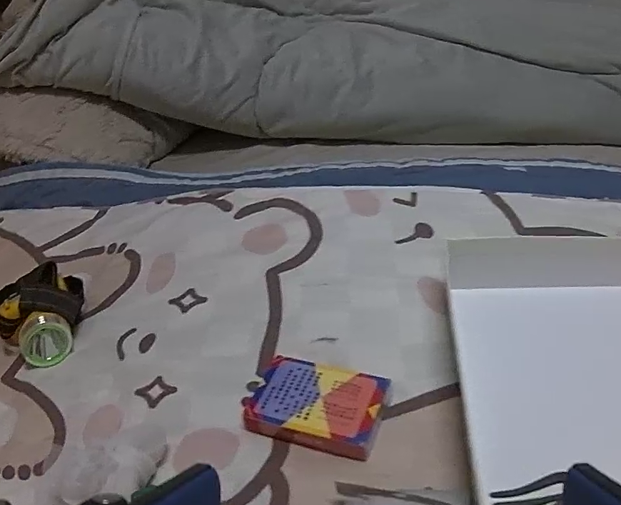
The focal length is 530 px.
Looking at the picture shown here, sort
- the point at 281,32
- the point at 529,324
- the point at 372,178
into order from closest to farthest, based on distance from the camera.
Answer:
1. the point at 529,324
2. the point at 372,178
3. the point at 281,32

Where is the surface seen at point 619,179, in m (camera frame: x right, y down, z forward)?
(0.367, -0.101, 0.564)

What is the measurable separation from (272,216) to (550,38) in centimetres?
47.2

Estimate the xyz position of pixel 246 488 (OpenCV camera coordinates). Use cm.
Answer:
(-4.5, 14.8, 31.5)

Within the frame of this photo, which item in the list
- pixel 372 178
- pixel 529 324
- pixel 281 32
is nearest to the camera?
pixel 529 324

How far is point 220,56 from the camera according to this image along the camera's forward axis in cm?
67.9

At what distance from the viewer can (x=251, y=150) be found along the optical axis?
28.79 inches

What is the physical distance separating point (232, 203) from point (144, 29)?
0.32 metres

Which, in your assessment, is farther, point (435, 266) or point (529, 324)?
point (435, 266)

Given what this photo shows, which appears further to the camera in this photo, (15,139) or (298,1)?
(298,1)

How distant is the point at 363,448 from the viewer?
32.0 cm

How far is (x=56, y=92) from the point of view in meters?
0.65

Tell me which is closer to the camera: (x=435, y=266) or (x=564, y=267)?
(x=564, y=267)

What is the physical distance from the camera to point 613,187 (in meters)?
0.55

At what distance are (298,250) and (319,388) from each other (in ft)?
0.54

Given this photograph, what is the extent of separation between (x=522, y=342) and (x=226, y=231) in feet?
0.98

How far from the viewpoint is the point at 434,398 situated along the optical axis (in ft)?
1.18

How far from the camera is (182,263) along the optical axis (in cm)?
50.9

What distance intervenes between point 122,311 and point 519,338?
0.35 m

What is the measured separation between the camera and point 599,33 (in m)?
0.64

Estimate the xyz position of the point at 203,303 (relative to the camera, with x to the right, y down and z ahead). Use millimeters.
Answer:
(-96, 44, 469)

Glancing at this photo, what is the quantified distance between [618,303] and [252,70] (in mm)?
529

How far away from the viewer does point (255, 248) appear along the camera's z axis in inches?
19.88
